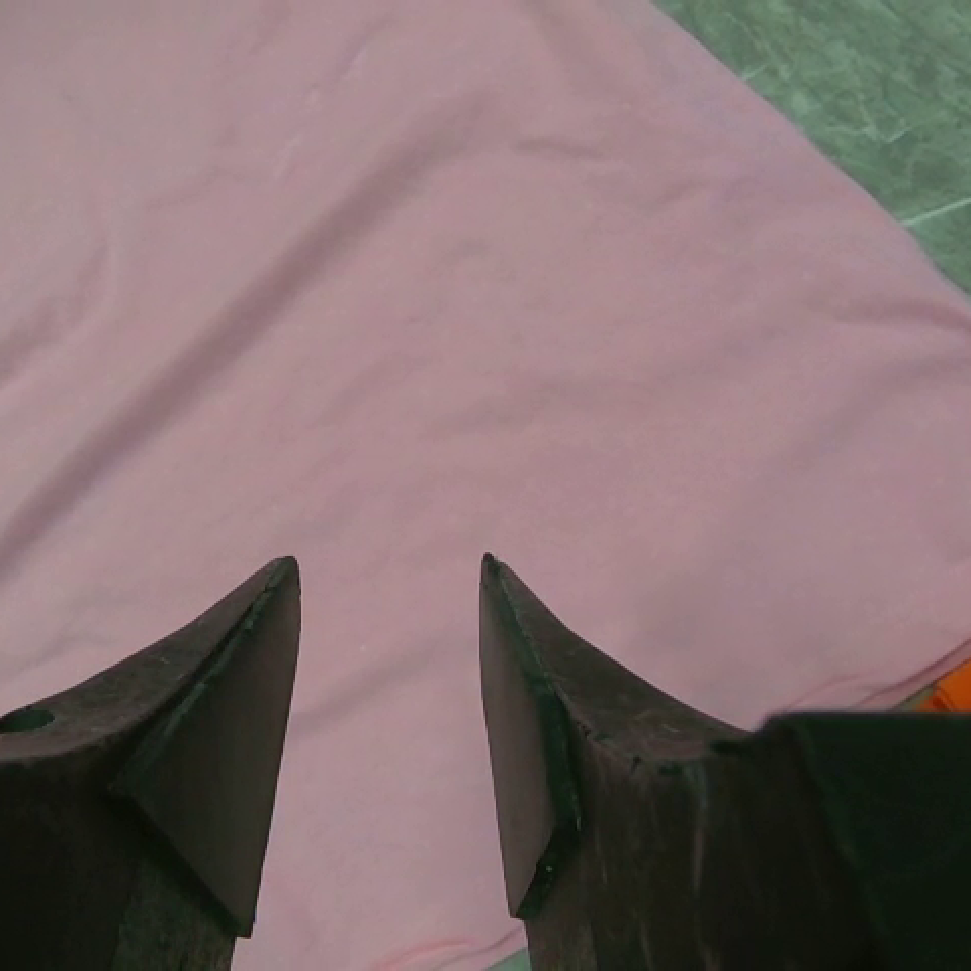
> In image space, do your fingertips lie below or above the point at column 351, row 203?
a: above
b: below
b: below
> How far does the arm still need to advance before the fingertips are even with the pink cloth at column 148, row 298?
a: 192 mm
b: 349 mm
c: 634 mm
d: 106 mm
a: 192 mm
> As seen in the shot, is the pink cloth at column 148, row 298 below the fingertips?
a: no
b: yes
a: no
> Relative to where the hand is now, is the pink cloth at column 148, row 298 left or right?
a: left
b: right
a: left
